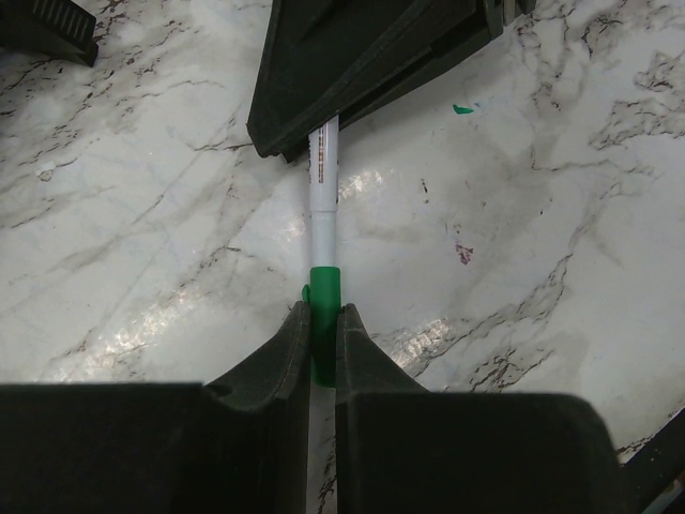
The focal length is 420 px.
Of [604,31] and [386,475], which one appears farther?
[604,31]

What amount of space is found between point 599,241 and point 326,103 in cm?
13.3

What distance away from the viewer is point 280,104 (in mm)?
133

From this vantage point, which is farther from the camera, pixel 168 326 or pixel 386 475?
pixel 168 326

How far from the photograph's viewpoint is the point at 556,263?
175mm

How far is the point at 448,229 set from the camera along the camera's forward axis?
6.61 inches

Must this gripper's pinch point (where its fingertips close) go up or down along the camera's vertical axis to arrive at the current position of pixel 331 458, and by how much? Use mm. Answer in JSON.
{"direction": "down", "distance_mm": 52}

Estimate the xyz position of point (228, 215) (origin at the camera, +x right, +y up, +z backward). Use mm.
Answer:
(-43, 17, -153)

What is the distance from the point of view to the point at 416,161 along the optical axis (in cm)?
16.9

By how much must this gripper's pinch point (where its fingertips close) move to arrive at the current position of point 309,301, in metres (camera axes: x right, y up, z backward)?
(-0.007, 0.004, -0.006)

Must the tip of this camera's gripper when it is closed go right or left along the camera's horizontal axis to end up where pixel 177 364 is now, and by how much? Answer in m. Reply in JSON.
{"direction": "left", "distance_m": 0.052}

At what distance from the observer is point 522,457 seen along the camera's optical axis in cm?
3.0

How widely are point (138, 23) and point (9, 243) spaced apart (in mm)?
92

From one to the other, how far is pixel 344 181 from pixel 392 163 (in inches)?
0.84

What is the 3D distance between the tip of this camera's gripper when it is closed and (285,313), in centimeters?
1.6

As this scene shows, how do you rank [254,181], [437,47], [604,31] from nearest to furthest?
[437,47]
[254,181]
[604,31]

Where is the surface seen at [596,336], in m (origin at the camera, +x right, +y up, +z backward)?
(0.105, -0.031, -0.174)

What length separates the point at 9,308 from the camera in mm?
138

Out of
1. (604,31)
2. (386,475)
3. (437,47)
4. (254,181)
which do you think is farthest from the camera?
(604,31)

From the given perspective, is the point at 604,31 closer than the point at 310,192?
No

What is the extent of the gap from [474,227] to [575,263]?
48 millimetres

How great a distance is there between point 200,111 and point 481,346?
14.0 cm

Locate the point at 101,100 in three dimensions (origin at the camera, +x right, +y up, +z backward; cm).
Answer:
(-8.8, 5.9, -15.0)

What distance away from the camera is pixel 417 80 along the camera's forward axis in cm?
14.2

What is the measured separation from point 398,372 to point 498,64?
153 mm

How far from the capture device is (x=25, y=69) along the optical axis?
0.147 m

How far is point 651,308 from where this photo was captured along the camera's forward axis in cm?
18.1
